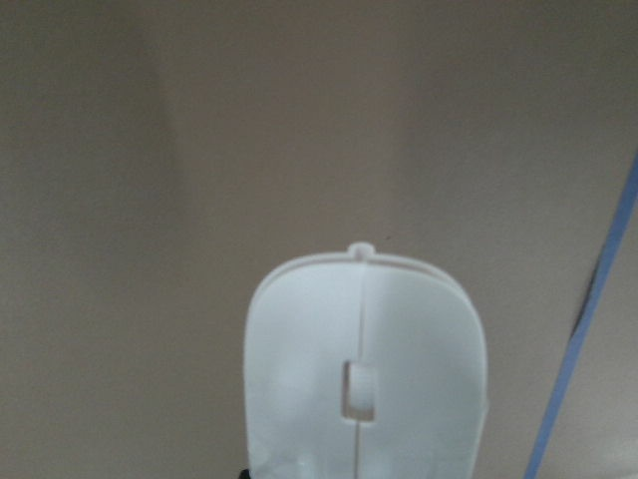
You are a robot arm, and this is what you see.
As seen in the photo, which lies farther from the camera: the point at 19,389 or the point at 519,17?
=> I'd go with the point at 19,389.
Distance of the point at 230,85 from the lens? Use m.
=> About 0.201 m.
Along the viewing direction, how far away is the point at 367,225? Use m.
=> It's roughly 0.243 m from the lens.
